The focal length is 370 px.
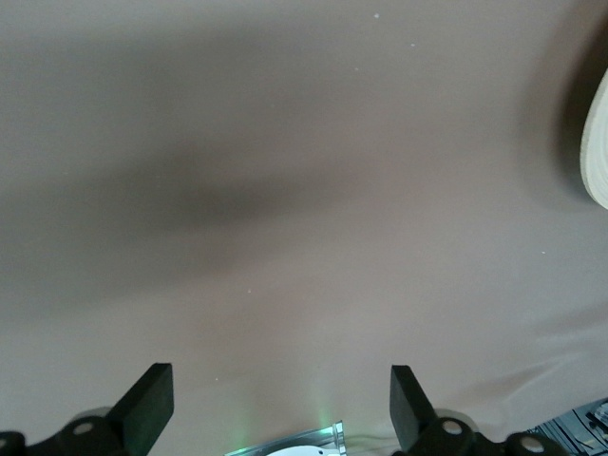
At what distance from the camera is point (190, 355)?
423mm

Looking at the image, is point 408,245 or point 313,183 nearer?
point 313,183

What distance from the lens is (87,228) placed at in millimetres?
311

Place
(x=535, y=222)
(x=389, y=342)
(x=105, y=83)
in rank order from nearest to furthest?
(x=105, y=83)
(x=535, y=222)
(x=389, y=342)

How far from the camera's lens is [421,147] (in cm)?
34.2

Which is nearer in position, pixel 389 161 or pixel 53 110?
pixel 53 110

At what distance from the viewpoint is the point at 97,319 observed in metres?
0.36

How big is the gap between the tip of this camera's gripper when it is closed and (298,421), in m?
0.45

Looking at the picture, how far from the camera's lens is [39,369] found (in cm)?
38.2

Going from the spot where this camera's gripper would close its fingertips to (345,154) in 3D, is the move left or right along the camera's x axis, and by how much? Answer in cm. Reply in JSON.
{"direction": "right", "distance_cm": 4.4}

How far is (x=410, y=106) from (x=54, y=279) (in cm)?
35.3

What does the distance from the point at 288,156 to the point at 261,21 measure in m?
0.10

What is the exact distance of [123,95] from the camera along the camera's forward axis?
10.34 inches

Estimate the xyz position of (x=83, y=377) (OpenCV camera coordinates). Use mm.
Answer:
(-248, 161, 404)

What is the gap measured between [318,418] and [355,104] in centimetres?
47.3

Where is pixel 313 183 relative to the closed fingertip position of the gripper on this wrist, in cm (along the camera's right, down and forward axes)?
(1.6, -10.6, 17.1)

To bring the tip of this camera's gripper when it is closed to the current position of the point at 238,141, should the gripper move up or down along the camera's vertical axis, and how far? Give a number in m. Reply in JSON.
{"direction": "up", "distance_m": 0.136}

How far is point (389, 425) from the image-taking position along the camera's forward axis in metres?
0.64

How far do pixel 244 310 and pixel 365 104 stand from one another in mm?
244

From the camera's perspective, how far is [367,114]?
0.31 metres

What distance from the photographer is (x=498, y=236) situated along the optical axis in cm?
43.3

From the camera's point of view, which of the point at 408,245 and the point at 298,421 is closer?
the point at 408,245

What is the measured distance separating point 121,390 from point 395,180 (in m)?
0.39

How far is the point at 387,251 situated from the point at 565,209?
0.23 m

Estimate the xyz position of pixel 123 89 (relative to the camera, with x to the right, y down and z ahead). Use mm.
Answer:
(-130, -102, 260)

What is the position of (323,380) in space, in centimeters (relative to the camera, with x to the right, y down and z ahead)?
(2.3, 20.7, 51.2)

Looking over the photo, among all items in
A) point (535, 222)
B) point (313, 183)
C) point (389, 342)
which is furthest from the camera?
point (389, 342)
